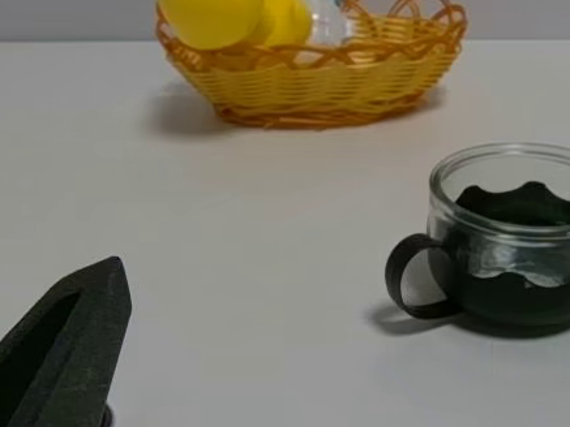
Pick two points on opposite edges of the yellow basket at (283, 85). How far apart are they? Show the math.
Real size ≈ 15.8 cm
Edge pixels: (188, 80), (461, 40)
Apparent size = √((461 − 188)² + (80 − 40)²) = 276 px
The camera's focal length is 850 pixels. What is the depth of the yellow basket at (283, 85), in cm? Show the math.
Distance from the camera = focal length × real size ÷ apparent size = 850 × 15.8 ÷ 276 = 48.7 cm
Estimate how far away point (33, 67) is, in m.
0.579
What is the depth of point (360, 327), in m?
0.338
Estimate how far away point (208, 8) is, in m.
0.432
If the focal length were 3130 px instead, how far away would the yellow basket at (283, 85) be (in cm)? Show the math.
Distance from the camera = focal length × real size ÷ apparent size = 3130 × 15.8 ÷ 276 = 179.2 cm
